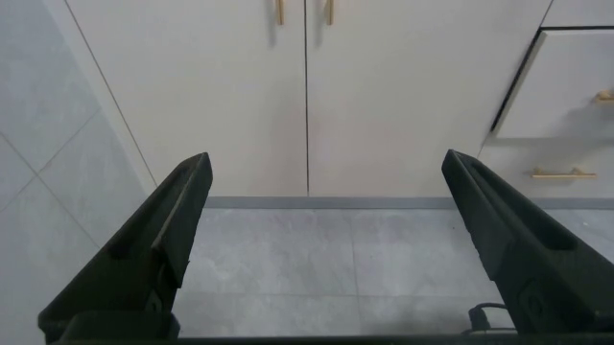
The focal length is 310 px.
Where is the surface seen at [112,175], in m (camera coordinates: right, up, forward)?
(-0.429, 0.001, 0.701)

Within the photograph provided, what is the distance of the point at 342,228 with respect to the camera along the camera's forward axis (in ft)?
3.032

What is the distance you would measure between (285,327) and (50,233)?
502 mm

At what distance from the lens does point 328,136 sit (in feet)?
2.374

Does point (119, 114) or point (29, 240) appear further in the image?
point (119, 114)

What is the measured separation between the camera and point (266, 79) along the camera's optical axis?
62.3 centimetres

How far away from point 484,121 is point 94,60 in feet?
2.634

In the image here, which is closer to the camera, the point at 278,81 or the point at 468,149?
the point at 278,81

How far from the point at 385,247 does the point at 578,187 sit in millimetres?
533

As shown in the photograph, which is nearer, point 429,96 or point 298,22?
point 298,22

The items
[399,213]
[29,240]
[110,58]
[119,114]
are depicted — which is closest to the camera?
[29,240]

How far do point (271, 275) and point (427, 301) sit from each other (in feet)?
1.282

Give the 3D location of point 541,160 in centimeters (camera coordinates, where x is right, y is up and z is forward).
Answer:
(57.9, 3.8, 77.0)

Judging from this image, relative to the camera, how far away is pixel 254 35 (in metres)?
0.564

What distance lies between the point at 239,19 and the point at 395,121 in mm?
377

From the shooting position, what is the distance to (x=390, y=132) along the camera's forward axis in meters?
0.718

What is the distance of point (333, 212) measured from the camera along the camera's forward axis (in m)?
0.960

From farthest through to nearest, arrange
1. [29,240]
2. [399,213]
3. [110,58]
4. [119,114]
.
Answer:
[399,213]
[119,114]
[110,58]
[29,240]

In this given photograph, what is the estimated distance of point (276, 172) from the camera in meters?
0.803

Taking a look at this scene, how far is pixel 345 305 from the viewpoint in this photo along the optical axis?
2.509 feet

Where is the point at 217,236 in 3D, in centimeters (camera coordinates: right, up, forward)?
(-25.2, -17.1, 90.1)

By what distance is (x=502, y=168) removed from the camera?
30.94 inches

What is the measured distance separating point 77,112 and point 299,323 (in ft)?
2.096
